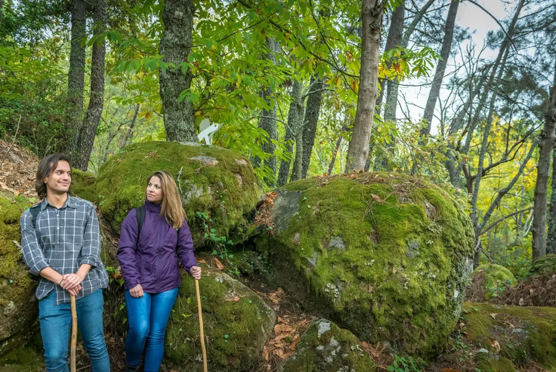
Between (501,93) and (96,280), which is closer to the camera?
(96,280)

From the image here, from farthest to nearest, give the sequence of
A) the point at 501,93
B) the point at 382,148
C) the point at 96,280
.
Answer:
the point at 501,93, the point at 382,148, the point at 96,280

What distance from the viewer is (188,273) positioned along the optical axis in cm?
338

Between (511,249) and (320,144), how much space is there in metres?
10.8

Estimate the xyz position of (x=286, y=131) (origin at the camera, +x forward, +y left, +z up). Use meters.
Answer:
(8.55, -0.23, 1.46)

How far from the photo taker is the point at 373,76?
4883 mm

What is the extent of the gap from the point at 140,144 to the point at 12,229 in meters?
2.06

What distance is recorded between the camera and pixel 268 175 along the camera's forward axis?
260 inches

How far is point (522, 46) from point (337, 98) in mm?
7352

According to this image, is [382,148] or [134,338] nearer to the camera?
[134,338]

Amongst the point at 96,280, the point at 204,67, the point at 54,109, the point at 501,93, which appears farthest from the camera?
the point at 501,93

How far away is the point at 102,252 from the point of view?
3.42m

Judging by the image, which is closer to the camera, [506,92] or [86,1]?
[86,1]

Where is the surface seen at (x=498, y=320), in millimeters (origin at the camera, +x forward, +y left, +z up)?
(4105, -2856, -1736)

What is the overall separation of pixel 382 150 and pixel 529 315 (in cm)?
519

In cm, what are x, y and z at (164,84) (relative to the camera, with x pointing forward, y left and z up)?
(486, 174, 156)

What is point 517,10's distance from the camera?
1002 centimetres

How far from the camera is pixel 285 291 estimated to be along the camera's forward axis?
13.3ft

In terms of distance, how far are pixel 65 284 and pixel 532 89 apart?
14.8 meters

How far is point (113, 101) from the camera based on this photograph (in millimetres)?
20281

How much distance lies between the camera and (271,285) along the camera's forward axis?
13.7 feet

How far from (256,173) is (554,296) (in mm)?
5882

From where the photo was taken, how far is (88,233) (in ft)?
9.43
